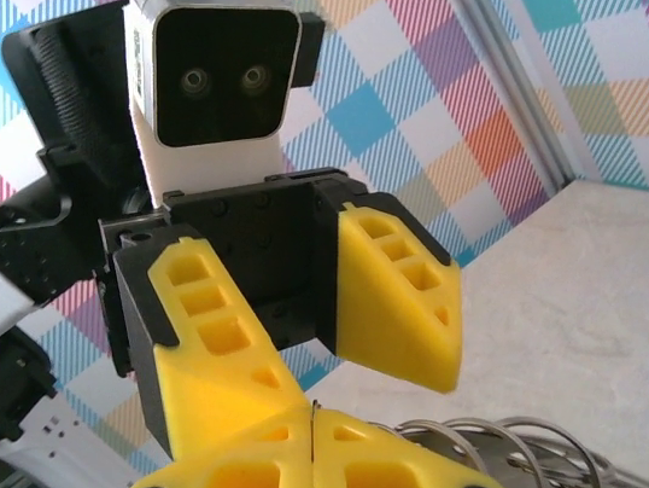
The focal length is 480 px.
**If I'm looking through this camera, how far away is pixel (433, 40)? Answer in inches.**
30.3

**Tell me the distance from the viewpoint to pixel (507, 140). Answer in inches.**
33.3

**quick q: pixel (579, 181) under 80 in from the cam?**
yes

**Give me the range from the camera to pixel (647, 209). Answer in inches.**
26.2

